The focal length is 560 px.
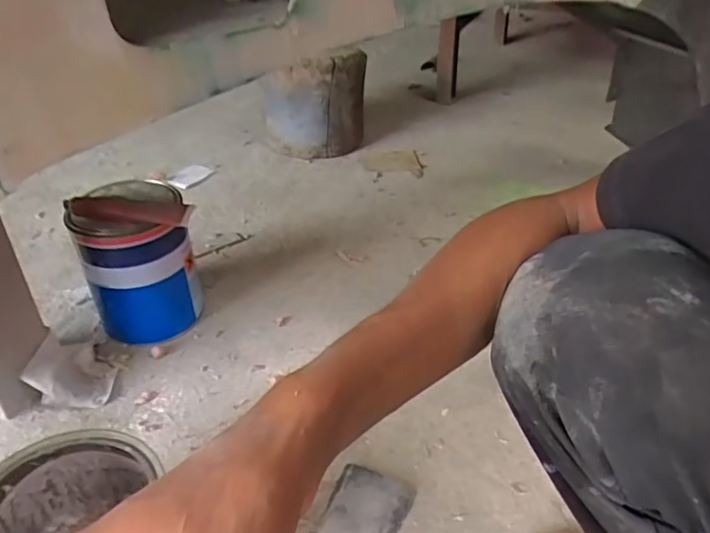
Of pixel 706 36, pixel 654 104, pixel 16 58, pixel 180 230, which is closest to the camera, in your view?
pixel 16 58

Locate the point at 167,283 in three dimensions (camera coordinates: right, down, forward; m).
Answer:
(-0.290, 0.026, 0.867)

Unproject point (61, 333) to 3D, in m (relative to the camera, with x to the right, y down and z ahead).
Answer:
(-0.486, 0.111, 0.928)

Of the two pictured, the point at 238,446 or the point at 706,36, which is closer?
the point at 238,446

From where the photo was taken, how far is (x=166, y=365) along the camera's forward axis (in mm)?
857

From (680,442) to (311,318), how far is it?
728 mm

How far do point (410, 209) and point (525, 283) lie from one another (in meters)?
0.936

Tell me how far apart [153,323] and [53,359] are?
0.521ft

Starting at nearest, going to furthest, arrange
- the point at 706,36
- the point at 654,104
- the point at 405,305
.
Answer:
the point at 405,305, the point at 706,36, the point at 654,104

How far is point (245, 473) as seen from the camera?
19.3 cm

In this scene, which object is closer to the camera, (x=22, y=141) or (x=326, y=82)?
(x=22, y=141)

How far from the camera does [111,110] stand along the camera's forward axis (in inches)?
14.12

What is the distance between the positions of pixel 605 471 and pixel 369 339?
0.144 meters

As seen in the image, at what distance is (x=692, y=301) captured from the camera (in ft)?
0.817

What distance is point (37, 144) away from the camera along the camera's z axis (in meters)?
0.339

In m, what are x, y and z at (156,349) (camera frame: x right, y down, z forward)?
(-0.303, 0.127, 0.857)

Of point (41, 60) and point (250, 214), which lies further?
point (250, 214)

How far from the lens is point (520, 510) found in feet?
2.161

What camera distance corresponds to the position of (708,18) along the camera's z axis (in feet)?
3.221

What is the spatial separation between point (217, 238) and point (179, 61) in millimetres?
810

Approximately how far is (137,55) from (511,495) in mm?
613

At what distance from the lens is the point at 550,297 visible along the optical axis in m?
0.267

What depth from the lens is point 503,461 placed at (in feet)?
2.346
